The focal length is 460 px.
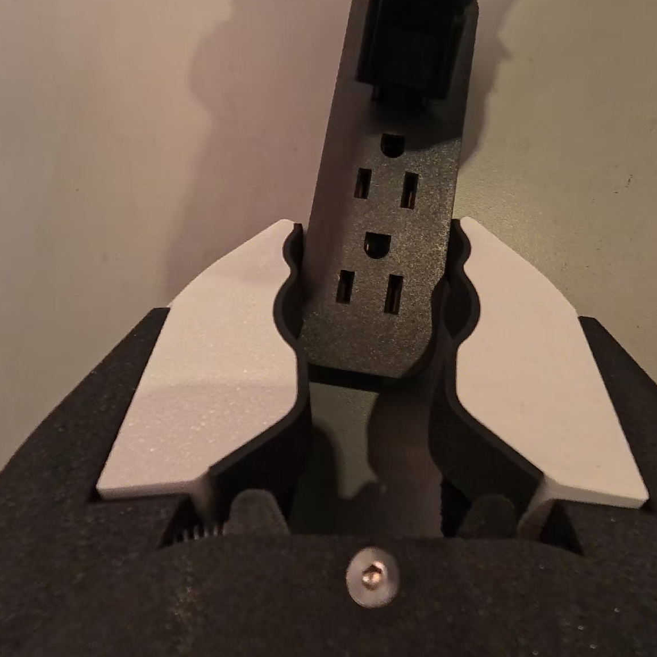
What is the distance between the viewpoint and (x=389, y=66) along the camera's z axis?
10.2cm

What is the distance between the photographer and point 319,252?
0.122 meters

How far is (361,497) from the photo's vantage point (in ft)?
0.459

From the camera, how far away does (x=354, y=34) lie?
0.125 meters

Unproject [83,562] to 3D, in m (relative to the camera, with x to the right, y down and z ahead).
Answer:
(-0.028, 0.026, 0.062)

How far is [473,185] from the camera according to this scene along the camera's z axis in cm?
14.2

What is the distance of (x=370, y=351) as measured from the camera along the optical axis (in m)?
0.119

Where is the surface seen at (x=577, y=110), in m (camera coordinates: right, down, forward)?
(0.087, -0.075, 0.139)

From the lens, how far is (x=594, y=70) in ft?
0.457

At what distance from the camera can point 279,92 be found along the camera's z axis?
0.149 metres

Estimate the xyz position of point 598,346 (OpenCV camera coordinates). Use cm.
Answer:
(5.1, 0.3, 8.1)

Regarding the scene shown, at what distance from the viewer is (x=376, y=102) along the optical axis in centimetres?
12.0
